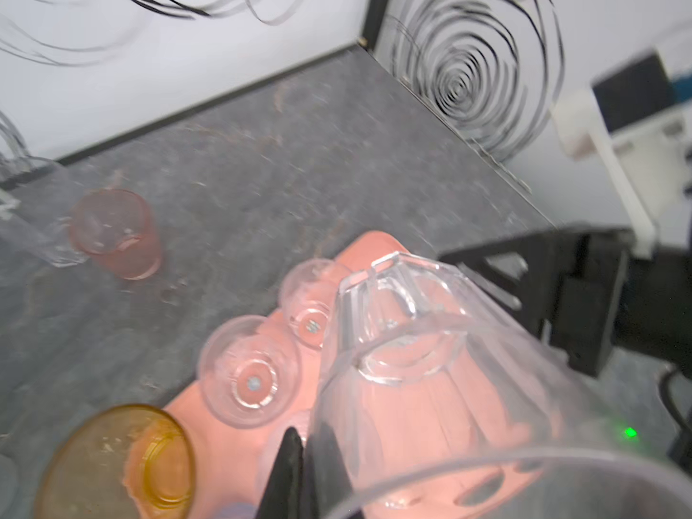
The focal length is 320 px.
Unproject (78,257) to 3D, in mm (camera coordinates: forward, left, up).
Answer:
(347, 317, 2)

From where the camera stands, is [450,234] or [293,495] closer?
[293,495]

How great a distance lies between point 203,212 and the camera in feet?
1.341

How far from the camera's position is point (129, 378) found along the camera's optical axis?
31.0 centimetres

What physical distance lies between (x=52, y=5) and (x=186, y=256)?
29.2 centimetres

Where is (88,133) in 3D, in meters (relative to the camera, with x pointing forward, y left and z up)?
(0.425, 0.374, 0.171)

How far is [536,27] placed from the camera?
479 mm

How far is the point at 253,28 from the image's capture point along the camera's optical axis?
493 millimetres

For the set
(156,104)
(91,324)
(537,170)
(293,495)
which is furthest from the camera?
(537,170)

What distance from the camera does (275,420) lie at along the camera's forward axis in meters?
0.324

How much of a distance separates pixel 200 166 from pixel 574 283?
437 mm

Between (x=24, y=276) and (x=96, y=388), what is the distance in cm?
15.5

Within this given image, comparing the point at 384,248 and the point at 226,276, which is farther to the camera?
the point at 384,248

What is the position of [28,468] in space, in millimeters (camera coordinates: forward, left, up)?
(261, 289, -178)

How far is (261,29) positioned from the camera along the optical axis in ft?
1.648

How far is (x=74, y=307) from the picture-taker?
32.4cm

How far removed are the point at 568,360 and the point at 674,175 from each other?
0.099 meters

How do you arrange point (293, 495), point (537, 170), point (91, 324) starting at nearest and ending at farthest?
point (293, 495), point (91, 324), point (537, 170)

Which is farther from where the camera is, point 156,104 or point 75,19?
point 156,104

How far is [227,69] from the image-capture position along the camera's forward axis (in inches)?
20.00

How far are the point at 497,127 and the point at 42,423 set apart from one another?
72.4 cm

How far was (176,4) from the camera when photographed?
399mm

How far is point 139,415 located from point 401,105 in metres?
0.569
